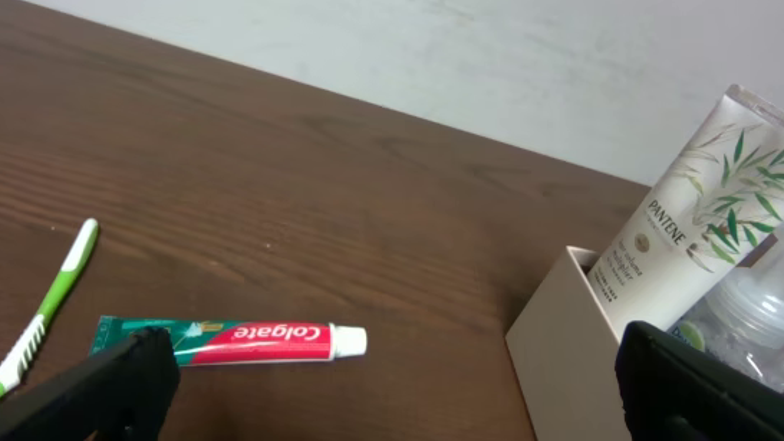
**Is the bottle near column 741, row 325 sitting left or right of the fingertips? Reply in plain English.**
That's right.

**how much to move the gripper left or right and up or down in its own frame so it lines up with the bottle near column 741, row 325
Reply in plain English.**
Move the gripper 7.2 inches right and 3.8 inches down.

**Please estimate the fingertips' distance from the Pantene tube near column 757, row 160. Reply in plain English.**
Something like 8.0 inches.

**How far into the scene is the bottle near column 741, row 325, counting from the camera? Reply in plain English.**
Approximately 9.3 inches.

